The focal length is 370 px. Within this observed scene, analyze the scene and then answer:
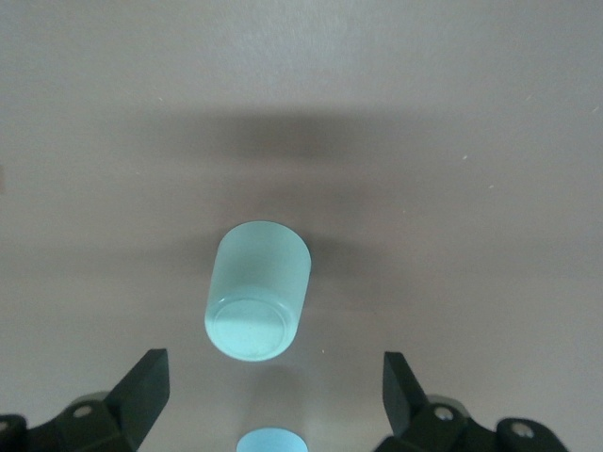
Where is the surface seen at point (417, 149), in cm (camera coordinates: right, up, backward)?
(8.2, 5.6, -26.0)

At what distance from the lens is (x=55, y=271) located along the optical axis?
0.975ft

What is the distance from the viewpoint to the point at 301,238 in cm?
28.5

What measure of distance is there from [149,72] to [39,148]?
10.0 centimetres

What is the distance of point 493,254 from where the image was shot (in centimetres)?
29.3

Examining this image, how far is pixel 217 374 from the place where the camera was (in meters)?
0.341

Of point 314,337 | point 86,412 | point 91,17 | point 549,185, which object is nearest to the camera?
point 86,412

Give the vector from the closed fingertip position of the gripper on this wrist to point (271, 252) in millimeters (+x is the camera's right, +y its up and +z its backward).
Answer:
(-11, 43, -81)

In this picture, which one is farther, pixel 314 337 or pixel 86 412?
pixel 314 337

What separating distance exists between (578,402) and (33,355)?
0.522m

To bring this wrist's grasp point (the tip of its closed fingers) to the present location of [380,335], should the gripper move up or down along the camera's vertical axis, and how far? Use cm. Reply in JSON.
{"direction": "down", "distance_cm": 3.7}

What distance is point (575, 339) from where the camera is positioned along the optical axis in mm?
326

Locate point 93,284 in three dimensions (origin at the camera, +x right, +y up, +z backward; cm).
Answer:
(-17.5, -4.8, -30.2)

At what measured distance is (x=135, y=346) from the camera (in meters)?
0.327

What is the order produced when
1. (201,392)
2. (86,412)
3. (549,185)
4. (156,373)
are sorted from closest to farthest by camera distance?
1. (86,412)
2. (156,373)
3. (549,185)
4. (201,392)

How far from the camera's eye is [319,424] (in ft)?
1.205

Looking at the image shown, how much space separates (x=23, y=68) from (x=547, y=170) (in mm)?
372

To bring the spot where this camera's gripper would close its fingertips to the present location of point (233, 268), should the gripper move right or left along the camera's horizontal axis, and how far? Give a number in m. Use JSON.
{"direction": "left", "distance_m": 0.034}

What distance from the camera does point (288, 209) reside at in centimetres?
27.7

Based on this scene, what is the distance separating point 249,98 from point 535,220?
0.235m

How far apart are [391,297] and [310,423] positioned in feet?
0.543

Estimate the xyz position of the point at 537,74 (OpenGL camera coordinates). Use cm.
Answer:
(15.6, 10.2, -24.1)

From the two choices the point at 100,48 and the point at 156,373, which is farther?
the point at 100,48

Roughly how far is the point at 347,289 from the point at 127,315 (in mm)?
191

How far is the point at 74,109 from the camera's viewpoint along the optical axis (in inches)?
9.78

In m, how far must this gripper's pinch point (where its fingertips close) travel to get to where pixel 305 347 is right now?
0.172

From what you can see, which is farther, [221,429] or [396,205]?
[221,429]
